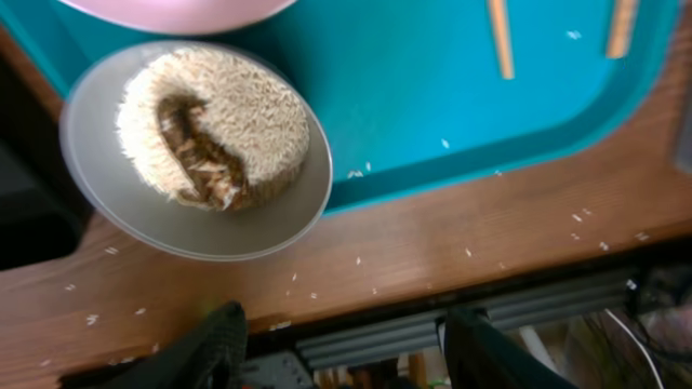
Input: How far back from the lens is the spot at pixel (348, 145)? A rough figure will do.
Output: 0.22 m.
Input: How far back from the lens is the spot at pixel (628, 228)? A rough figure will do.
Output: 0.28 m.
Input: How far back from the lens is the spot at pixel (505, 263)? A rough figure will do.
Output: 0.30 m.
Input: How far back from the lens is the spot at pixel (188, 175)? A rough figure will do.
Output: 0.19 m.
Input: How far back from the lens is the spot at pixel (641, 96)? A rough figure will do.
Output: 0.20 m.
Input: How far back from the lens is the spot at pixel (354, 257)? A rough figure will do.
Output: 0.28 m.
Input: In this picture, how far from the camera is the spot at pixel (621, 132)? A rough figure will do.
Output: 0.23 m.
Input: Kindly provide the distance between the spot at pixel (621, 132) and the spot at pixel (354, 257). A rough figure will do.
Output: 0.20 m.
